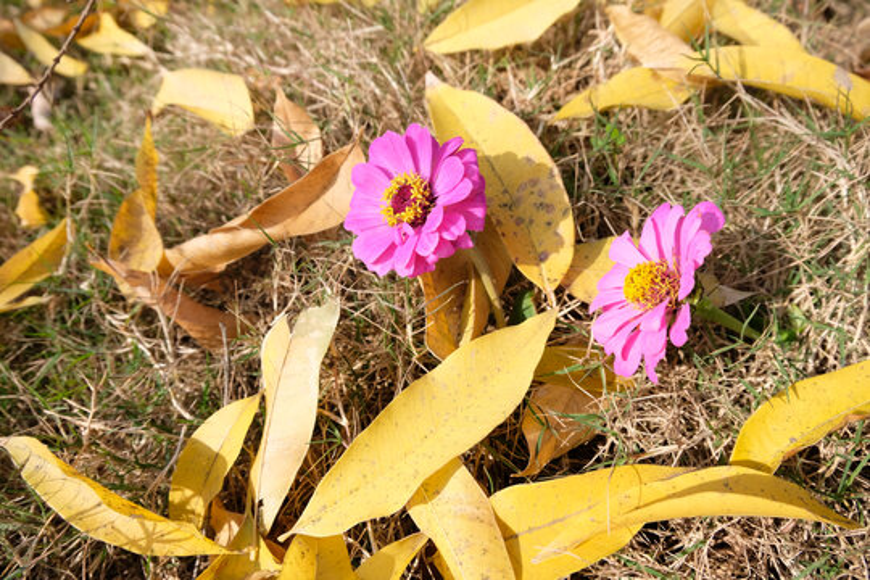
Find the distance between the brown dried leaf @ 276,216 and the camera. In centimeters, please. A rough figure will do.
42

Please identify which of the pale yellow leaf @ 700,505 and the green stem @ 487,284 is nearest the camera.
pale yellow leaf

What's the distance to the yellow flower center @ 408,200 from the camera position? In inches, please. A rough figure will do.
15

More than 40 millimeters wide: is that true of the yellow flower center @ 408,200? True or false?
false

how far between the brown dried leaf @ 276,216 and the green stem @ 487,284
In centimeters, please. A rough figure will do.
8

